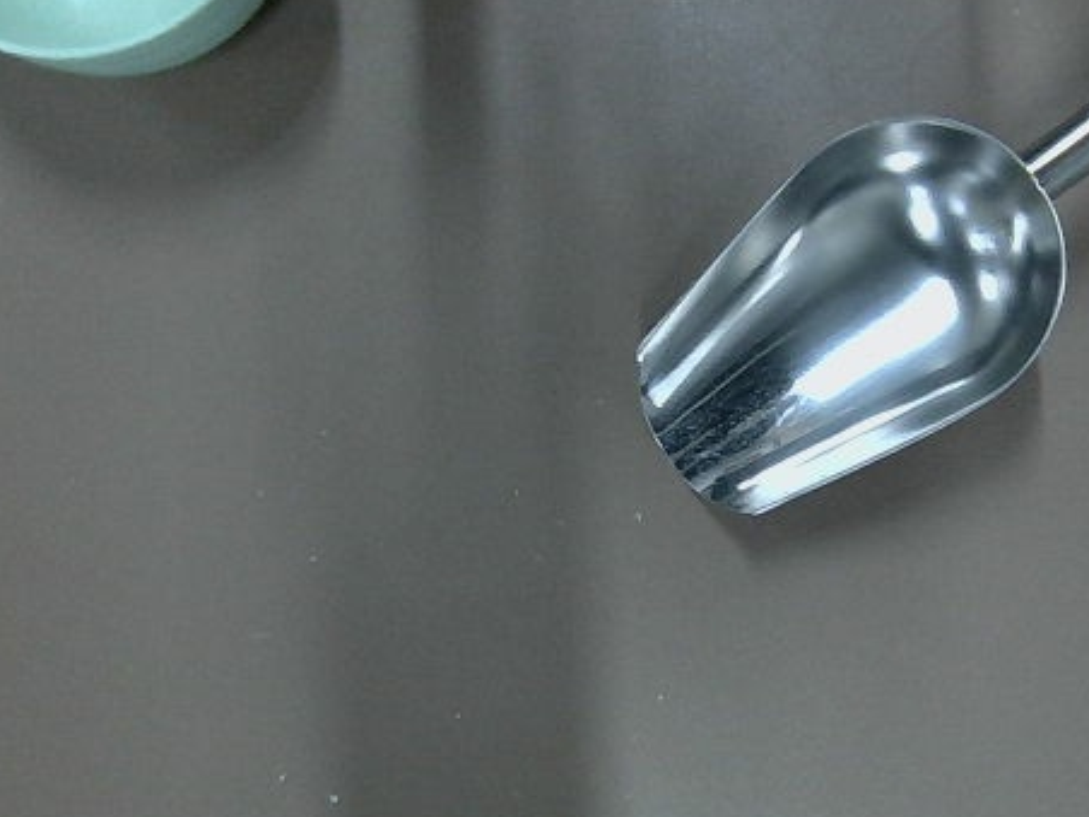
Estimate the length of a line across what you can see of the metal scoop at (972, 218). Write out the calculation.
Physical size ≈ 8.2 cm
Edge pixels: (922, 118), (1038, 349)
Size in pixels = √((1038 - 922)² + (349 - 118)²) = 258 px
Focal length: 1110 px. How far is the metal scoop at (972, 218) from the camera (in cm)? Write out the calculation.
Depth = focal length × physical size / size in pixels = 1110 × 8.2 / 258 = 35.3 cm
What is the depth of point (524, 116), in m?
0.40
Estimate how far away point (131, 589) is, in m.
0.39
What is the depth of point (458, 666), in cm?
38.7
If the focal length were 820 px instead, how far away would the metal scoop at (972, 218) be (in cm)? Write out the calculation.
Depth = focal length × physical size / size in pixels = 820 × 8.2 / 258 = 26.1 cm
